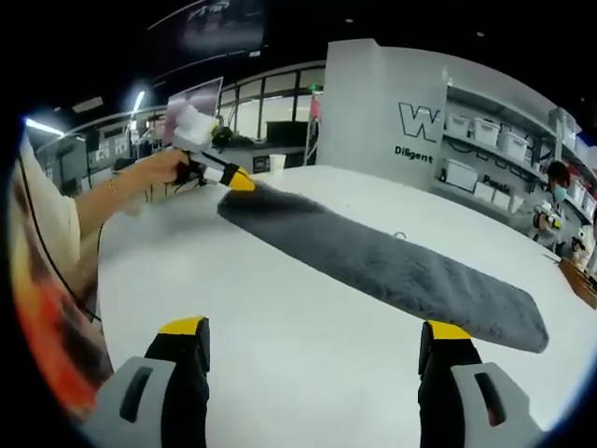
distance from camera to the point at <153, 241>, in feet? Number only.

1.0

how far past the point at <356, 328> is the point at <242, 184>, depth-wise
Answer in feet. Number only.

0.5

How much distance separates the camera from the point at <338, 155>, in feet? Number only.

8.9

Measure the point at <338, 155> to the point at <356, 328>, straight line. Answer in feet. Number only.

9.3

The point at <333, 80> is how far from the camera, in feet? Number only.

7.4

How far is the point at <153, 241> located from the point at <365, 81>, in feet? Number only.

9.8

